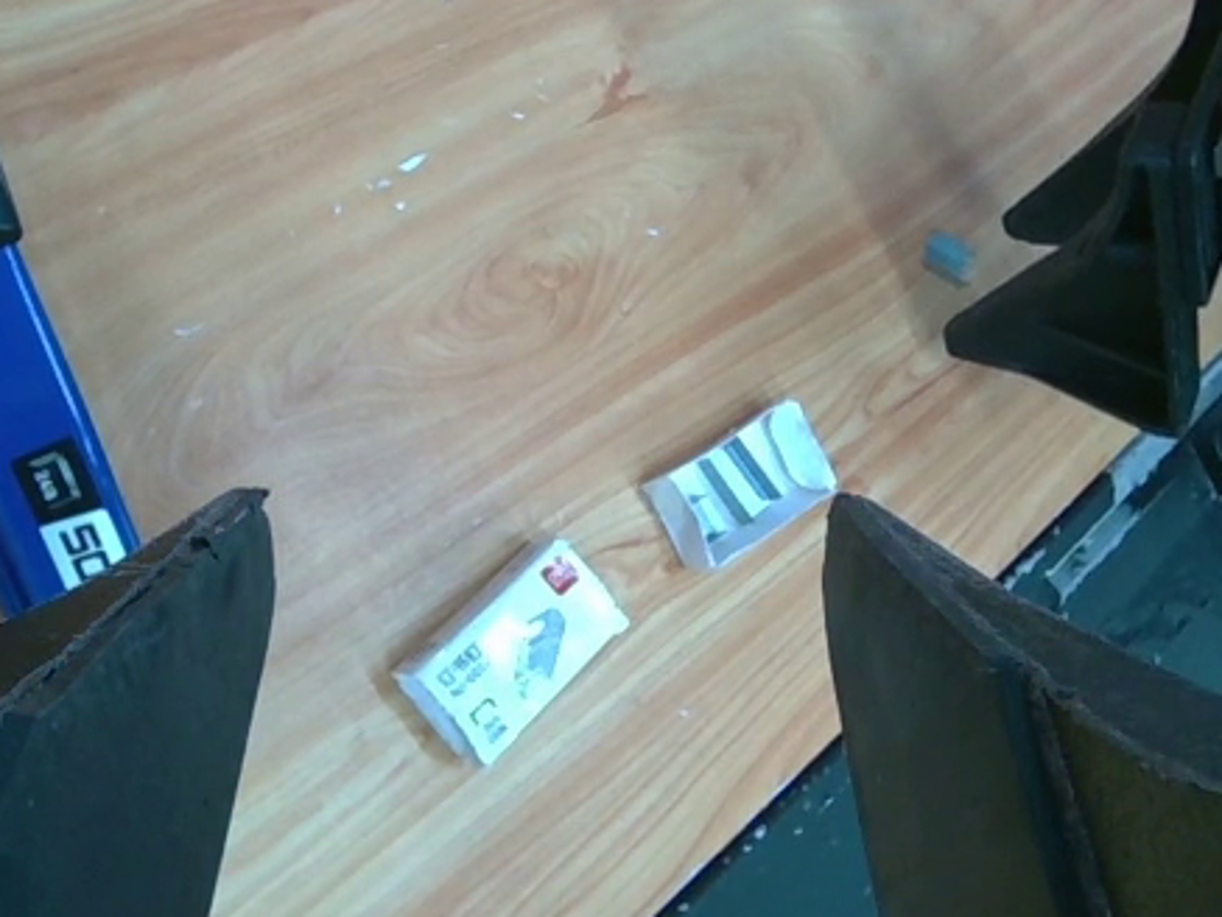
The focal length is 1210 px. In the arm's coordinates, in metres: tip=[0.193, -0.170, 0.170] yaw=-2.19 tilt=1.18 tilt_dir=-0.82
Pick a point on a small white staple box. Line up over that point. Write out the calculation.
Small white staple box: pixel (538, 624)
Where the gripper would land: (244, 586)
Offset right in the picture: about 0.071 m
Offset up in the picture: about -0.007 m
Picture right, in the arm's axes = (cos(yaw), sin(yaw)) = (cos(-2.19), sin(-2.19)) = (-0.580, -0.814)
Picture up, in the arm's axes = (-sin(yaw), cos(yaw)) = (0.814, -0.580)
Move = offset right * picture right + offset up * picture up = 0.071 * (-0.580, -0.814) + (-0.007) * (0.814, -0.580) = (-0.047, -0.054) m
Target = tip + move = (0.193, -0.170) + (-0.047, -0.054) = (0.146, -0.224) m
Distance to move = sqrt((-0.047)^2 + (-0.054)^2) = 0.072 m
Lined up before moving (within 0.02 m)? 0.072 >= 0.02, so no
